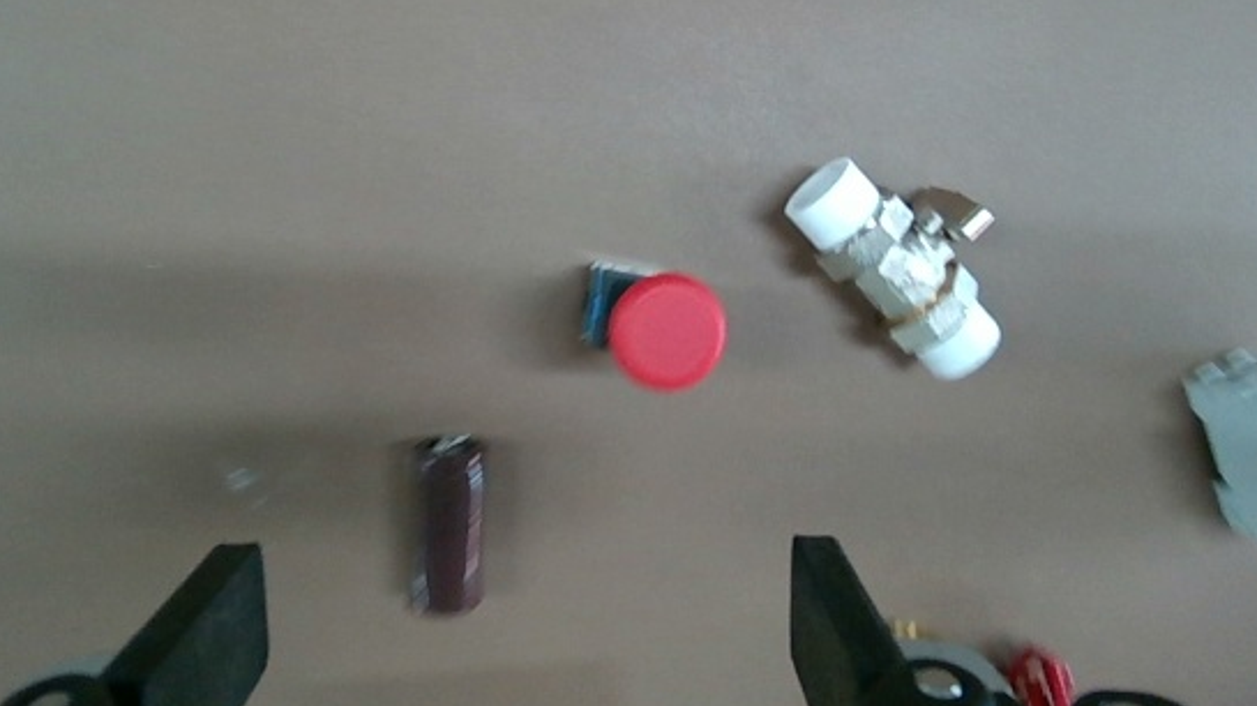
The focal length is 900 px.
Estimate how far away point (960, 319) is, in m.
0.35
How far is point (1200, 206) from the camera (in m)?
0.40
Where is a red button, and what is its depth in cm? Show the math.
Pixel: (665, 333)
Endpoints: (610, 331), (725, 331)
Apparent span = 725 - 610 = 115 px
Real span ≈ 3.8 cm
Depth = focal length · real span / apparent span = 900 · 3.8 / 115 = 29.7 cm
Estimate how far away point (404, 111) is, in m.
0.34
